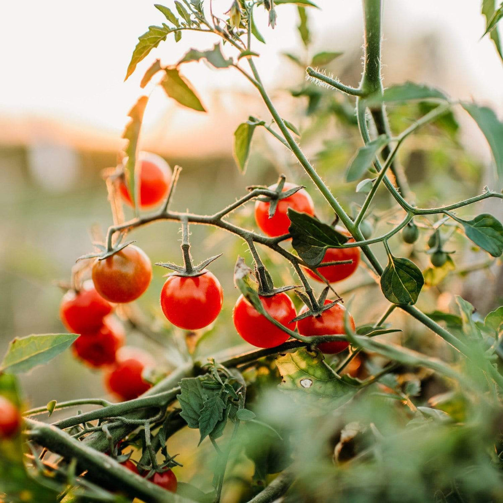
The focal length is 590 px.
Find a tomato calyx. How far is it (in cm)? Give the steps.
Location: (276, 194)
Edge pixels: (257, 200), (302, 185)
Size in the image = √((302 - 257)² + (200 - 185)²) = 47 px
Real size ≈ 2.1 cm
Depth = focal length × real size / size in the image = 590 × 2.1 / 47 = 26.4 cm
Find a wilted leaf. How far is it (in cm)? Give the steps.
Location: (312, 375)
Edge pixels: (276, 359), (351, 395)
Size in the image = √((351 - 276)² + (395 - 359)²) = 83 px
Real size ≈ 3.5 cm
Depth = focal length × real size / size in the image = 590 × 3.5 / 83 = 24.9 cm
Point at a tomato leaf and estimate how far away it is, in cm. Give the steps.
Location: (133, 144)
Edge pixels: (134, 206), (140, 96)
Size in the image = √((140 - 134)² + (206 - 96)²) = 110 px
Real size ≈ 4.7 cm
Depth = focal length × real size / size in the image = 590 × 4.7 / 110 = 25.2 cm
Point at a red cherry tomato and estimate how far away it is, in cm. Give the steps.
Location: (191, 300)
Edge pixels: (161, 306), (223, 294)
Size in the image = √((223 - 161)² + (306 - 294)²) = 63 px
Real size ≈ 2.8 cm
Depth = focal length × real size / size in the image = 590 × 2.8 / 63 = 26.2 cm
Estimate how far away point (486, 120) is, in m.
0.19
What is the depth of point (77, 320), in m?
0.34
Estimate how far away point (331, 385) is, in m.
0.24
